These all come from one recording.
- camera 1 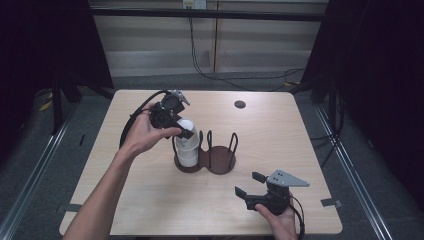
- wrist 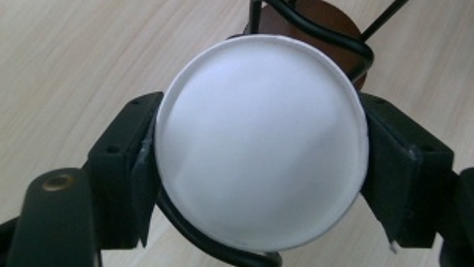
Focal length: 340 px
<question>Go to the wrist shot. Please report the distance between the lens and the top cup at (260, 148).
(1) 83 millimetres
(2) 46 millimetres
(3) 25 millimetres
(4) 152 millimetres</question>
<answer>1</answer>
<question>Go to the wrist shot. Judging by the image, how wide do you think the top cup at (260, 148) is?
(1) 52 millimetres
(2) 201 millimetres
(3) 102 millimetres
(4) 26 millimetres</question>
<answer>1</answer>
